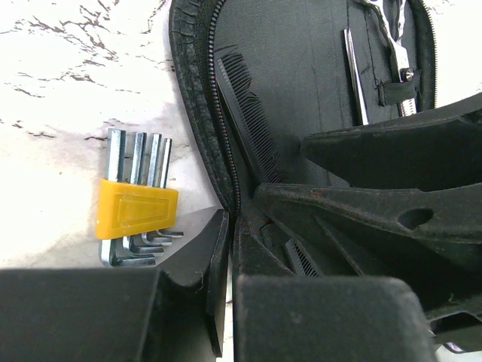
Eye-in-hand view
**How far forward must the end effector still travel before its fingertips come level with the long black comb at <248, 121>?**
3.8cm

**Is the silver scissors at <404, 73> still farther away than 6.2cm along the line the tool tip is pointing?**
yes

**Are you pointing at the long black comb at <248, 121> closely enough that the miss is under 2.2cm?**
no

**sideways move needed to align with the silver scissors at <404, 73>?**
right by 12.4cm

